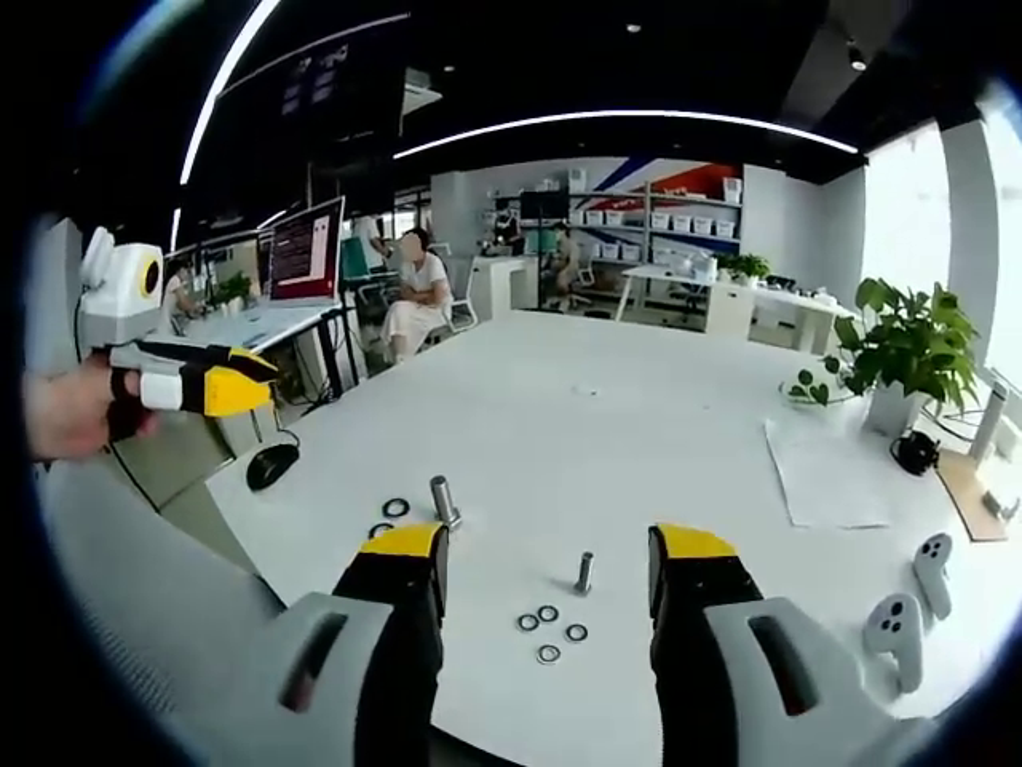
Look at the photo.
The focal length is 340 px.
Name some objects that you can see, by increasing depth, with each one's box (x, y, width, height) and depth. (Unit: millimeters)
1. silver metal bolt: [573, 551, 21, 45], 270 mm
2. silver metal bolt: [430, 475, 31, 56], 339 mm
3. black computer mouse: [246, 444, 54, 47], 390 mm
4. computer monitor: [268, 197, 77, 105], 636 mm

